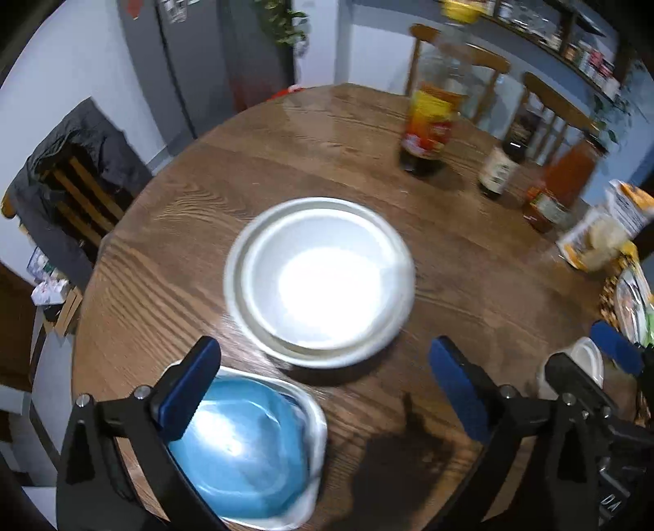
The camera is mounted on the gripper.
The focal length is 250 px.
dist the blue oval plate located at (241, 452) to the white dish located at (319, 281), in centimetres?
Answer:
Around 16.5 cm.
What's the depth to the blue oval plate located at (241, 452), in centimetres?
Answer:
The depth is 15.7 cm.
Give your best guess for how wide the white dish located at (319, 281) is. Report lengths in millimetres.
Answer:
Roughly 146 mm.
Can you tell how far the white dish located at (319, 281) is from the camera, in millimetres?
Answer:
I'd estimate 207 mm.
